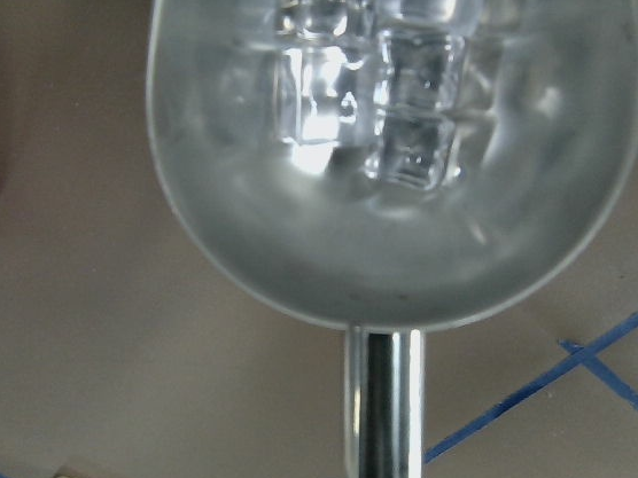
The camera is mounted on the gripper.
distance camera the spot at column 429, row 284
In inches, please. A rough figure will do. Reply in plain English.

That's 6 in.

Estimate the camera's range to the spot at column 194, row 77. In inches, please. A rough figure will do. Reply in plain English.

I'd estimate 7 in.

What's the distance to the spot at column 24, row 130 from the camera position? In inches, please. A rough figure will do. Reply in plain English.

Depth: 12 in.

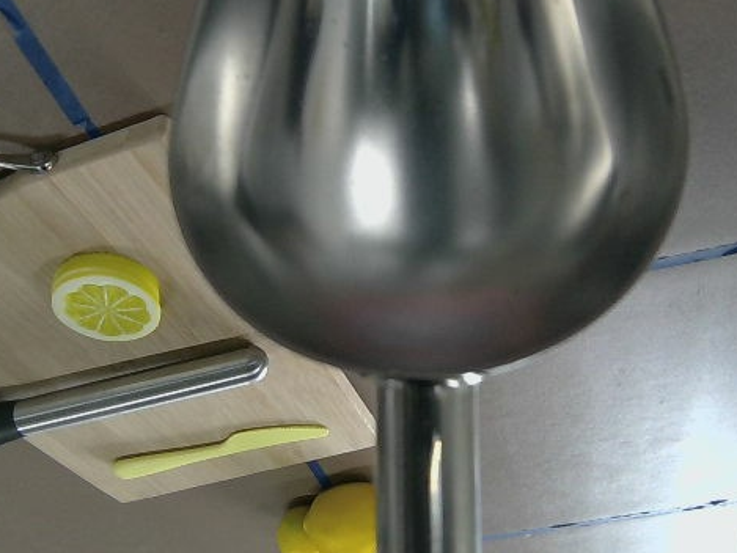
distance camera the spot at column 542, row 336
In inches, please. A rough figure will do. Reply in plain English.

That's 5 in.

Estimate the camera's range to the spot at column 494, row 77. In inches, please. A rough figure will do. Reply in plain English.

I'd estimate 4 in.

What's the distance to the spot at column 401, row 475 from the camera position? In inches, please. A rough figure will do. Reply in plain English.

Depth: 4 in.

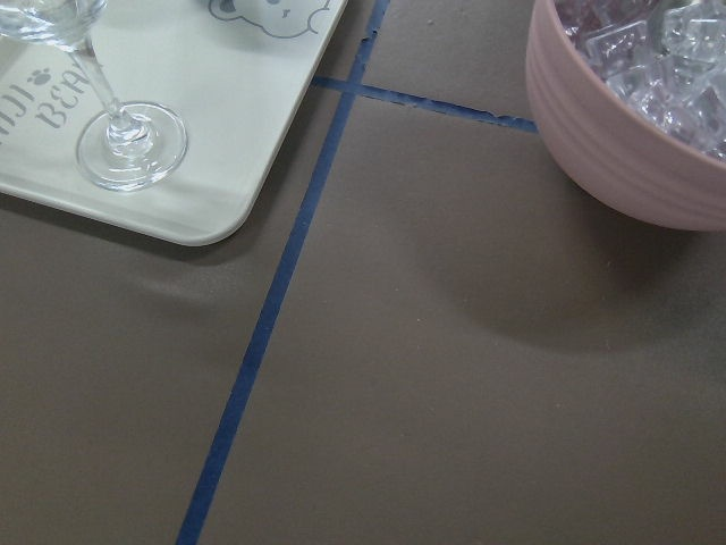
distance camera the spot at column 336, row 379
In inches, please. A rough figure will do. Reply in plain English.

That's 11 in.

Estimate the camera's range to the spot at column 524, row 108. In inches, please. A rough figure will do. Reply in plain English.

I'd estimate 14 in.

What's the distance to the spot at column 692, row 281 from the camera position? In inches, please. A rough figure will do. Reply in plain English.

Depth: 12 in.

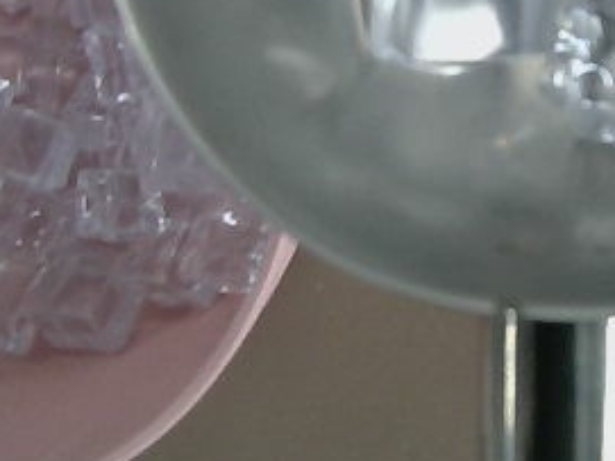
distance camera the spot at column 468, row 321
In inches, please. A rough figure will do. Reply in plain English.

That's 13 in.

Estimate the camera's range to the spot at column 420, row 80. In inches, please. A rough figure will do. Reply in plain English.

I'd estimate 5 in.

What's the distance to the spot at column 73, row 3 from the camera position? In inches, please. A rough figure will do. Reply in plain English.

Depth: 11 in.

